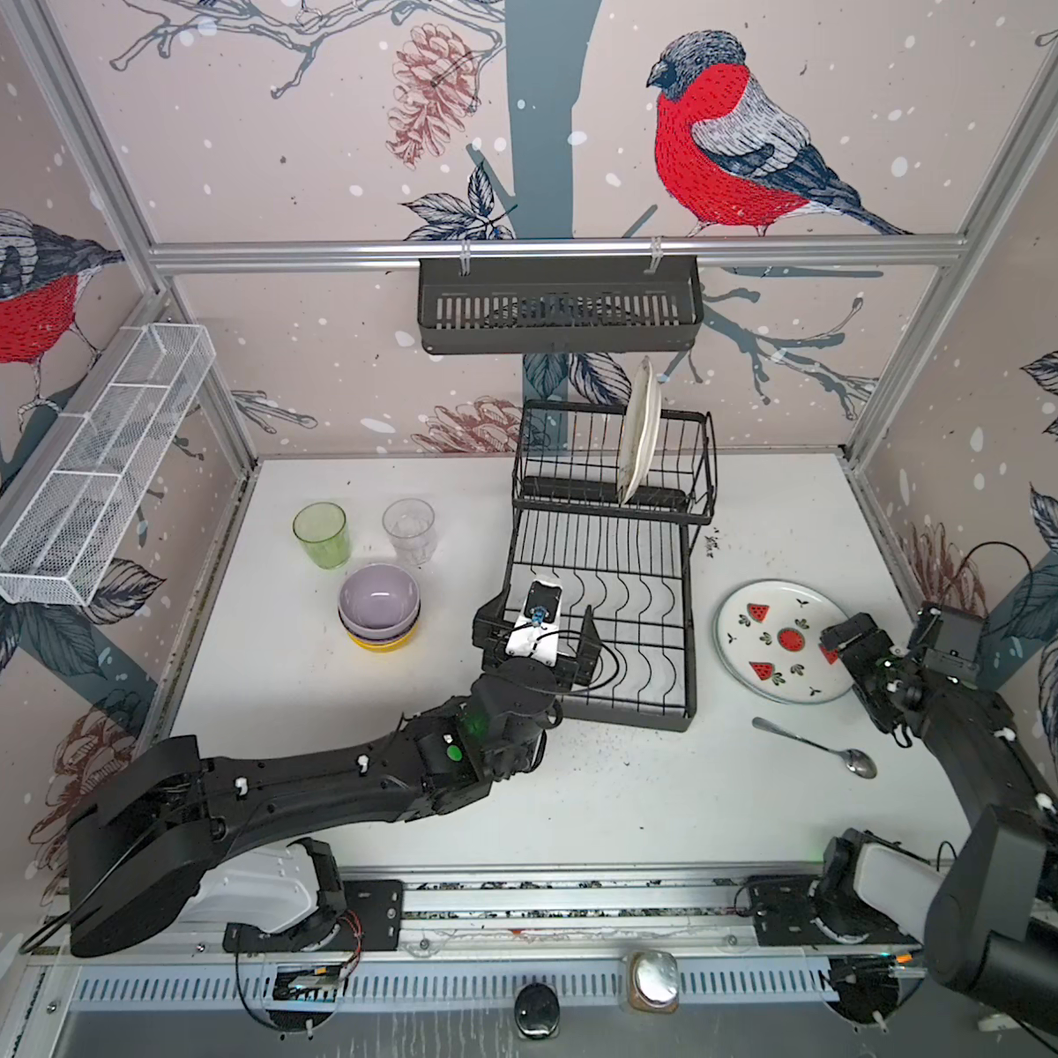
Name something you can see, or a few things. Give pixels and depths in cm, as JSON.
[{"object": "clear glass cup", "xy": [409, 522], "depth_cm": 108.6}, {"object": "green glass cup", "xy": [321, 527], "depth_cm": 102.7}, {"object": "lilac ceramic bowl", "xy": [381, 602], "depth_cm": 95.9}, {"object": "cream plate", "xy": [640, 441], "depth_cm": 76.7}, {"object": "black round knob", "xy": [536, 1011], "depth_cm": 60.7}, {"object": "silver metal spoon", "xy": [860, 762], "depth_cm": 86.7}]
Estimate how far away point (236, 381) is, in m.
1.147
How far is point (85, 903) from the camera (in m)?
0.421
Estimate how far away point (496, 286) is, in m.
0.965
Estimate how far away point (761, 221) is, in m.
0.946
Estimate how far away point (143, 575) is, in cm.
96.2
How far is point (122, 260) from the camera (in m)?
0.919
